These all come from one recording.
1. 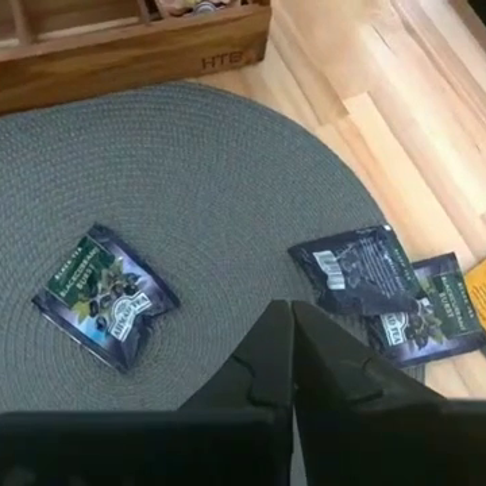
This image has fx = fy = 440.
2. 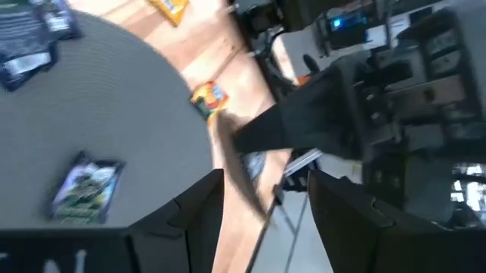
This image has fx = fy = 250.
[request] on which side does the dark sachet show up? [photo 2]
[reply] Left
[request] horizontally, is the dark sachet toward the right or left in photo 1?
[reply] Left
